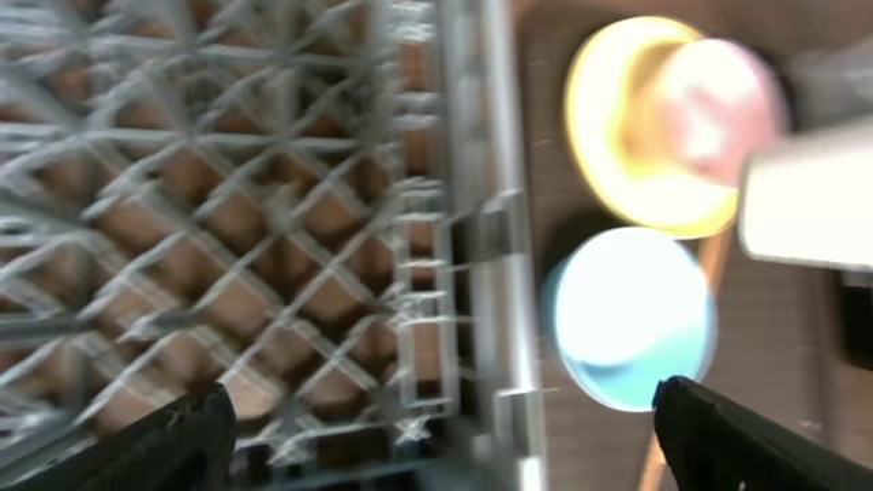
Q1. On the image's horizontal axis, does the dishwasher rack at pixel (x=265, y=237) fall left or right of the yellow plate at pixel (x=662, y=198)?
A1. left

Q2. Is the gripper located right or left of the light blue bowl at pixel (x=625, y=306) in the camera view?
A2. left

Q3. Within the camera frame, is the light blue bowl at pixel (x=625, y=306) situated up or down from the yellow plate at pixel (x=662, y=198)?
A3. down

